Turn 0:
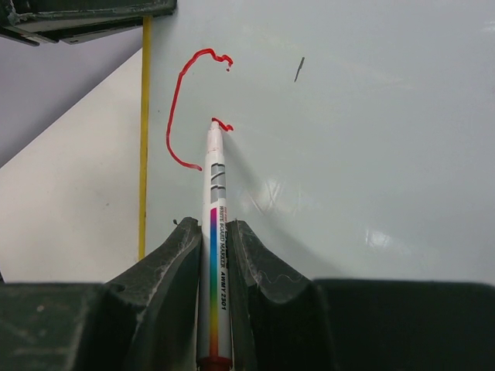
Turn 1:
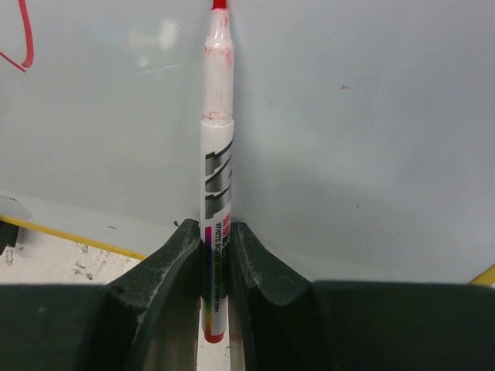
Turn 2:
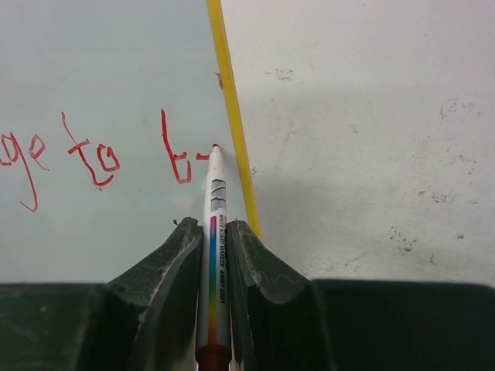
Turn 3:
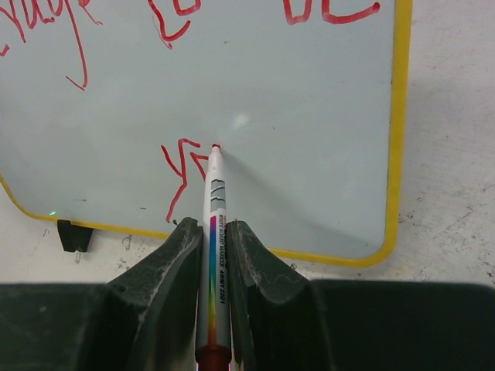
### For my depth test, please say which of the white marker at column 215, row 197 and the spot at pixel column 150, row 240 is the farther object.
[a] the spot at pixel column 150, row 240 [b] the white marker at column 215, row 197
a

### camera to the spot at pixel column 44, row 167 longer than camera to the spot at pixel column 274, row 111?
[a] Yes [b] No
a

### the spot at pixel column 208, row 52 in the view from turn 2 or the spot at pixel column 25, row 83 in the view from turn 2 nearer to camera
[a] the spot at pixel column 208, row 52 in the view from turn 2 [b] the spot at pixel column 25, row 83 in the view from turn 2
a

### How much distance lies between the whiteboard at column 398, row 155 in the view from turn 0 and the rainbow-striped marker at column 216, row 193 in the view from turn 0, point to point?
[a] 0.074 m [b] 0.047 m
a

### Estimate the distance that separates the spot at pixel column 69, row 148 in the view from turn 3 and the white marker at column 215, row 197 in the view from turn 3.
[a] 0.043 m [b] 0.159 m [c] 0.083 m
b

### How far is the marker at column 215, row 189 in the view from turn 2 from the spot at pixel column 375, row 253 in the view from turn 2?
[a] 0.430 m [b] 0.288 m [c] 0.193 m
c

